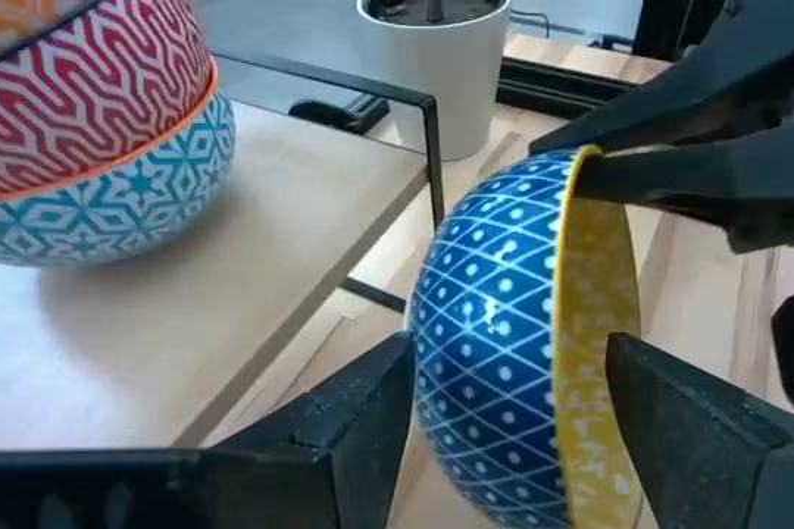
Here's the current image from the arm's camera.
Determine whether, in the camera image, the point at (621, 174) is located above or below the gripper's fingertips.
The point at (621, 174) appears above the gripper's fingertips in the camera image.
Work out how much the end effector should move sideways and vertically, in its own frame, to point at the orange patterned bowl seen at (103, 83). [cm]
You'd move 11.6 cm to the left and 5.9 cm up.
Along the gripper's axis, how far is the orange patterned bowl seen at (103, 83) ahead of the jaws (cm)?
About 5.0 cm along the axis.
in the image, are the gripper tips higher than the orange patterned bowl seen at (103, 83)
No.
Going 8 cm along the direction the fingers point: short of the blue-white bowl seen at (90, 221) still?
No.
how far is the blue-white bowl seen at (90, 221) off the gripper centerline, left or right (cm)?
Estimate: 13.5 cm to the left.
